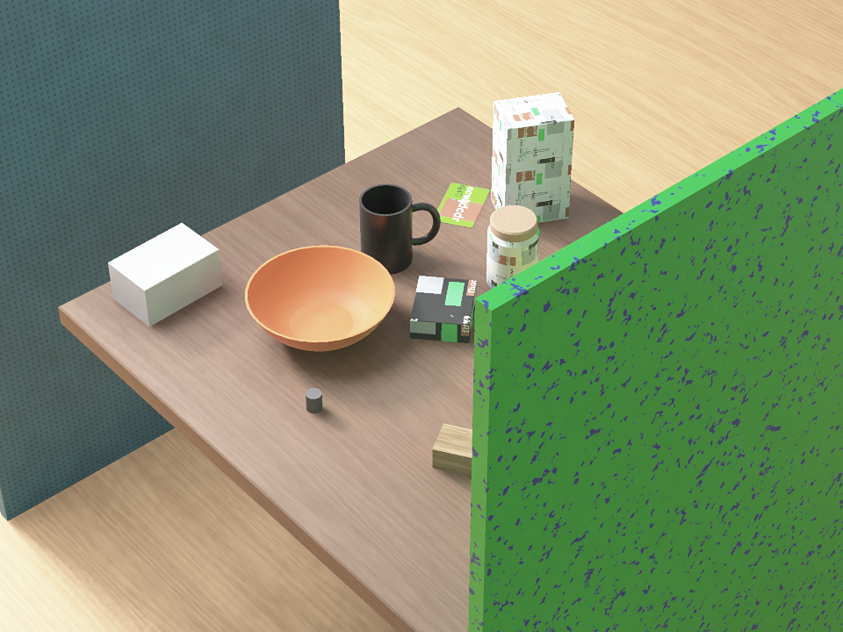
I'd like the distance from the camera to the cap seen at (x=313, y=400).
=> about 210cm
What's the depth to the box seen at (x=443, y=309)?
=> about 221cm
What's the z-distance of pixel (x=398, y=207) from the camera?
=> about 231cm
